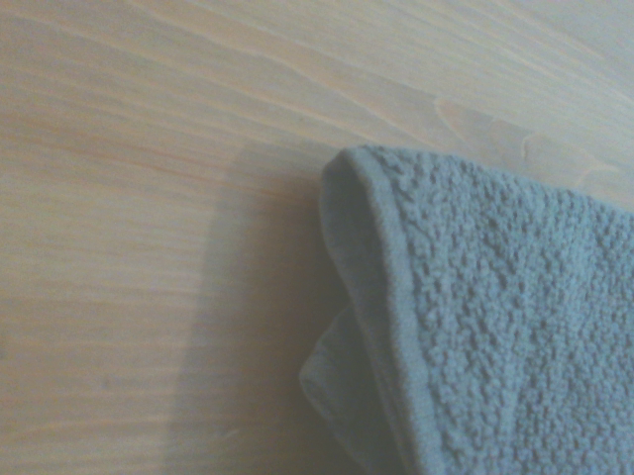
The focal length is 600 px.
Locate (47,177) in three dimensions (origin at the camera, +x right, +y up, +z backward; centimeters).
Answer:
(-5.0, 1.3, -11.3)

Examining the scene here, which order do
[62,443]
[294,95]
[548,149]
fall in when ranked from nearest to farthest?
[62,443] < [294,95] < [548,149]

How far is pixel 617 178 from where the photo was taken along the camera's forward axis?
22.8cm

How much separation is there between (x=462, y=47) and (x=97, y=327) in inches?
5.39

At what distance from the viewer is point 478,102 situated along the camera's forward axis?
18.9 centimetres

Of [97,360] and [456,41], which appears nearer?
[97,360]

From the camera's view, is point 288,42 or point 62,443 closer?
point 62,443

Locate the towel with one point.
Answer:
(496, 318)

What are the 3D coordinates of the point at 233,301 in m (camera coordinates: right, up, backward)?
(-0.018, -0.012, -0.131)

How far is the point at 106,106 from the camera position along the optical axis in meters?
0.121

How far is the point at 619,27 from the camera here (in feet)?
0.813

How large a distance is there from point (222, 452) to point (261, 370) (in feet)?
0.061

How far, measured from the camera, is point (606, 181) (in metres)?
0.223

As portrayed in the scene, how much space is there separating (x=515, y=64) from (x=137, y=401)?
0.161 metres

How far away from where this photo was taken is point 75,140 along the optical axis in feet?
0.383

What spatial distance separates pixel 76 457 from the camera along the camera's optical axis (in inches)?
4.31

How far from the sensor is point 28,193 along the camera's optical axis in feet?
0.364

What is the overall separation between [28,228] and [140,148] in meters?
0.027
